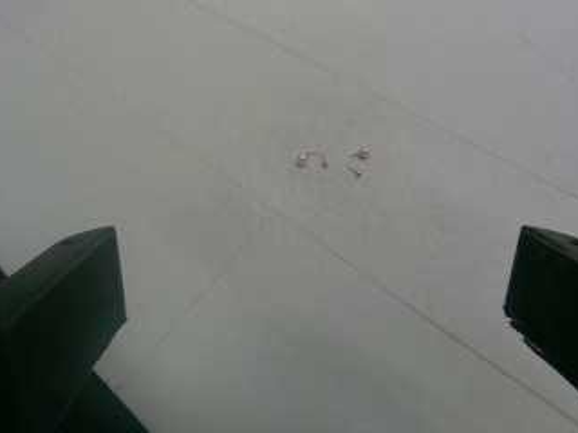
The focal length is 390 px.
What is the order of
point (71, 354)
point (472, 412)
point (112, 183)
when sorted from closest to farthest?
point (71, 354) < point (472, 412) < point (112, 183)

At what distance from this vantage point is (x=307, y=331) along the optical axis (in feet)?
0.57

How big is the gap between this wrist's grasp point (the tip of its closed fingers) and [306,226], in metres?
0.08

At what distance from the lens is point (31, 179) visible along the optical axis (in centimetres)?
21.9

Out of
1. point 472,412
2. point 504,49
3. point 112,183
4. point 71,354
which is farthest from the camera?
point 504,49

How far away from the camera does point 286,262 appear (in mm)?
188

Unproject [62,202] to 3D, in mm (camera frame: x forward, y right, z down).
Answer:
(211, -125, -7)

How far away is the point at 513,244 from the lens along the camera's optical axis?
18.4 centimetres

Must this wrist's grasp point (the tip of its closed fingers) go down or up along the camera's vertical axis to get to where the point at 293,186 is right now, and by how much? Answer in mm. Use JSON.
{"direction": "up", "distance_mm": 22}

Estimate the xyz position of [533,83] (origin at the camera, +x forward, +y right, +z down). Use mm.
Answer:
(223, 137, -75)

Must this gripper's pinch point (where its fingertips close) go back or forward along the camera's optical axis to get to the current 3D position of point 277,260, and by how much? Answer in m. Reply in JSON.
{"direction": "forward", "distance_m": 0.076}

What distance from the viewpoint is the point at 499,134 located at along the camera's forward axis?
0.21 meters

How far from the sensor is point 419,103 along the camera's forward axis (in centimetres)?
22.2

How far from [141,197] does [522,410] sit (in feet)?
0.65

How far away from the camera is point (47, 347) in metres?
0.06

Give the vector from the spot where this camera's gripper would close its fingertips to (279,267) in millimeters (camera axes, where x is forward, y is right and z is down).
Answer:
(75, -10, 18)

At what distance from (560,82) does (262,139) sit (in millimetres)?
170

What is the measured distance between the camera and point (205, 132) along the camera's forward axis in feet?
0.73

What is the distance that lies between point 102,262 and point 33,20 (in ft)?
0.94

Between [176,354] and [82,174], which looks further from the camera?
[82,174]

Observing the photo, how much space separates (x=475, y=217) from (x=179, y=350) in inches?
5.99

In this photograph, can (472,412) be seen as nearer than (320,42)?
Yes

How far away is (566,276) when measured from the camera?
77mm

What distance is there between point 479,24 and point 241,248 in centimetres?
20.2

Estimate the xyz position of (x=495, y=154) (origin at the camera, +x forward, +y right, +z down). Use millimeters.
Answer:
(205, 107, -32)

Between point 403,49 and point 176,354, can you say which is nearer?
point 176,354

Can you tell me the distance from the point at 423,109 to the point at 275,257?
11.8 centimetres
